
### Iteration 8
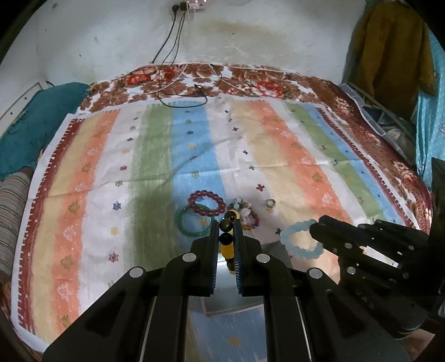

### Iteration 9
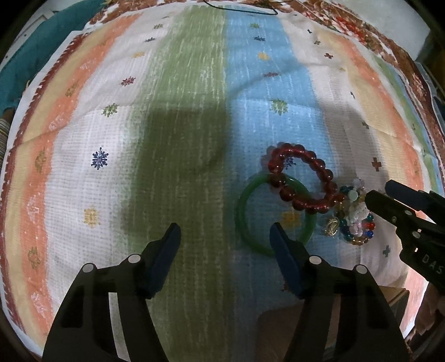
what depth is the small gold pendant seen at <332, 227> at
13.9 cm
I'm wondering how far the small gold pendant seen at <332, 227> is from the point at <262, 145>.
10.6 cm
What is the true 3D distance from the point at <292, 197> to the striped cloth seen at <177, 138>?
11.3 cm
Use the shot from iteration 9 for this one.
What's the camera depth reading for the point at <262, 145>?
15.6 cm
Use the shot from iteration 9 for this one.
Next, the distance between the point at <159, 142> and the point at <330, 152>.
17.6 cm
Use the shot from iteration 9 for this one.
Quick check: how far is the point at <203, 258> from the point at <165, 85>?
18.6 cm
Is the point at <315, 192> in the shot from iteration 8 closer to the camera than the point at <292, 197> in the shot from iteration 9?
no
